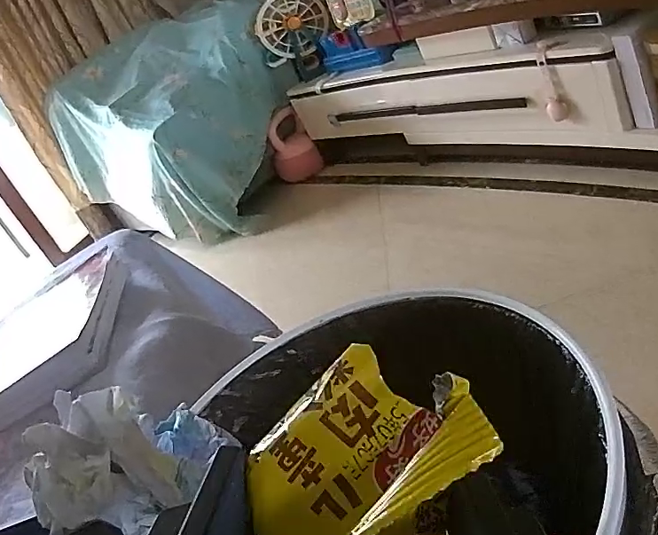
the spot at <528, 50> z-depth: 1089 millimetres.
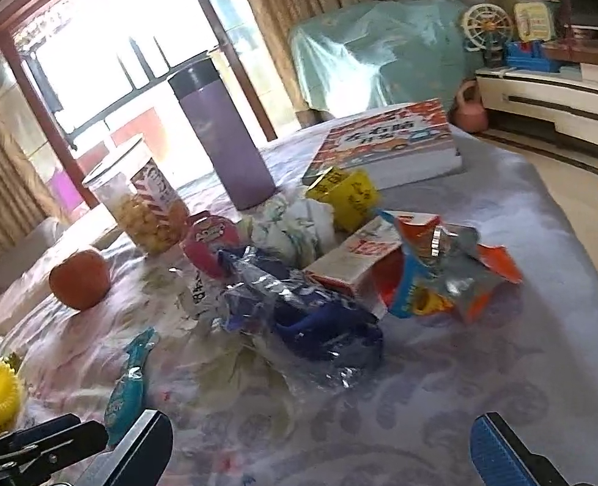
the spot at <392, 417> z-depth: 153 millimetres.
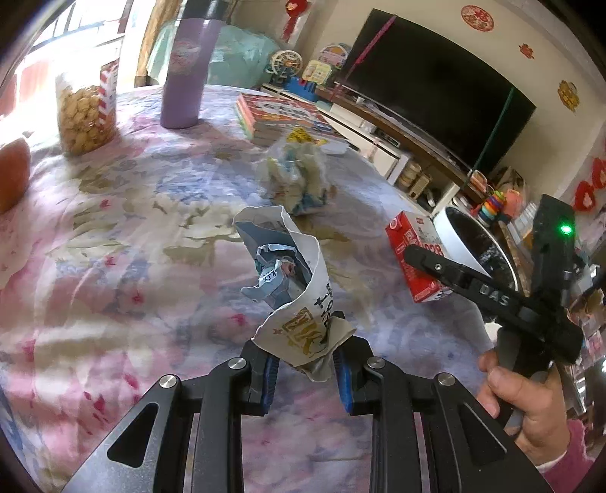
the spot at <161, 367> z-depth: 97 millimetres.
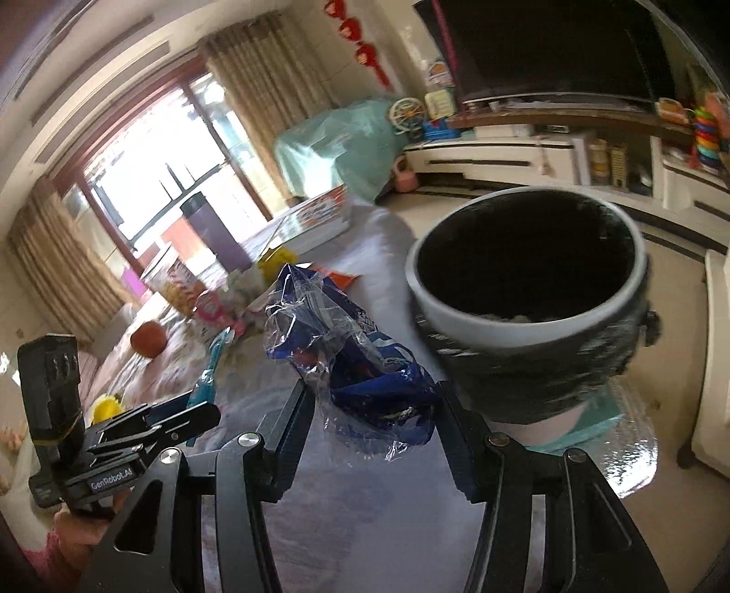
the spot at <427, 383> z-depth: 101 millimetres.
